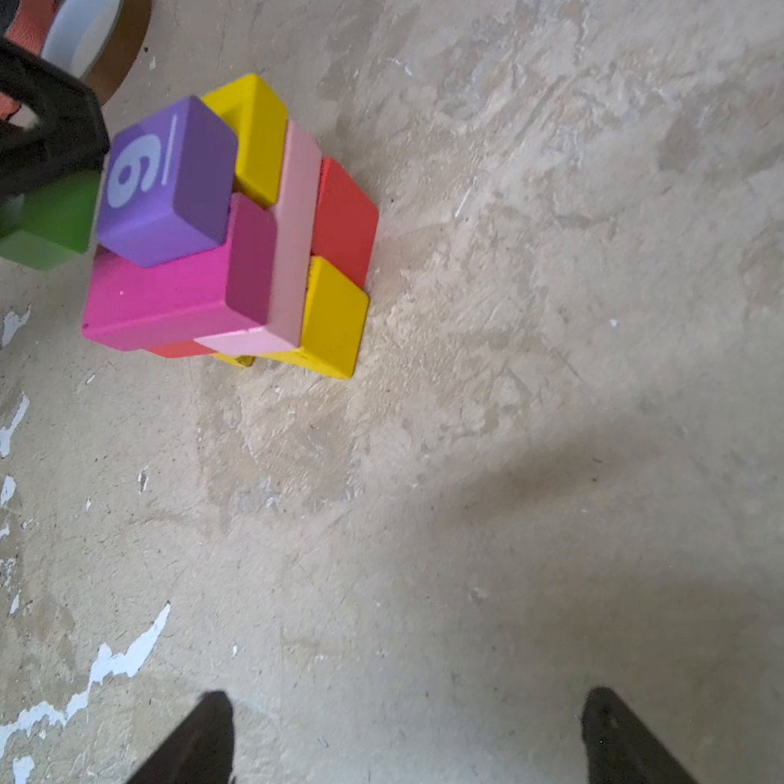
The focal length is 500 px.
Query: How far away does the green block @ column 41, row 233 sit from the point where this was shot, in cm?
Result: 12.8 centimetres
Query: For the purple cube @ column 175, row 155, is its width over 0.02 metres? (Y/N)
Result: Y
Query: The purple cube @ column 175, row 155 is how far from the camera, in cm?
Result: 11.3 centimetres
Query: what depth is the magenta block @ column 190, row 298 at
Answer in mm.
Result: 126 millimetres
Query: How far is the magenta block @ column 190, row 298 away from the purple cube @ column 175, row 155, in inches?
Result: 1.2 inches
